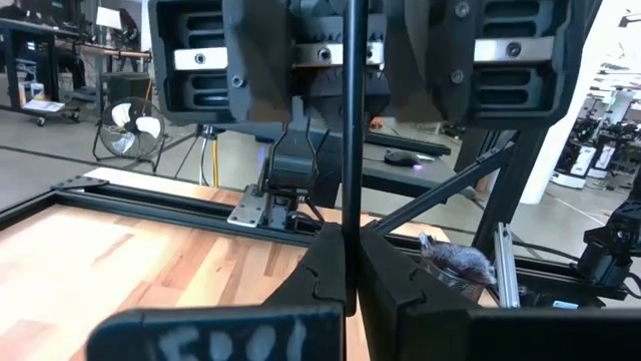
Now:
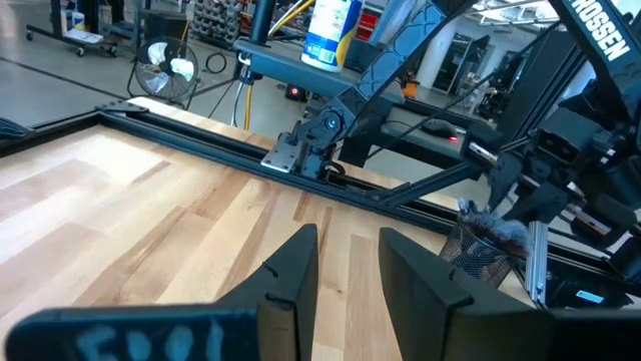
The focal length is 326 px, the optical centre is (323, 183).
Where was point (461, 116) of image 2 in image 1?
[422, 143]
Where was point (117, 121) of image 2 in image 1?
[75, 198]
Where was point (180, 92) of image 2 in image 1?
[149, 150]
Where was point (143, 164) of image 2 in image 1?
[104, 240]
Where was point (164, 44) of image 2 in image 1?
[128, 105]
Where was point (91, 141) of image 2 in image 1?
[47, 224]
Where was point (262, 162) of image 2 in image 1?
[229, 220]
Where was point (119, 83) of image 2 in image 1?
[84, 148]
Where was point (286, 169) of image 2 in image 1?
[254, 224]
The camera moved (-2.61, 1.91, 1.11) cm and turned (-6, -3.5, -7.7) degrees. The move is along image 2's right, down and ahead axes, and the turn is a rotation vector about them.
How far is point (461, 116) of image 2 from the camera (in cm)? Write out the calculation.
In image 1: (422, 143)
Lens distortion: small
Corrected for the turn = (422, 143) rotated by (6, 3.5, 7.7) degrees = (453, 122)
Parallax in x = 453 - 461 = -8 px, too small to triangulate
Depth ≈ 108.6 cm
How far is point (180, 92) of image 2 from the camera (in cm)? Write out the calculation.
In image 1: (149, 150)
Lens distortion: small
Corrected for the turn = (149, 150) rotated by (6, 3.5, 7.7) degrees = (179, 95)
Parallax in y = 95 - 92 = 3 px, too small to triangulate
Depth ≈ 289.8 cm
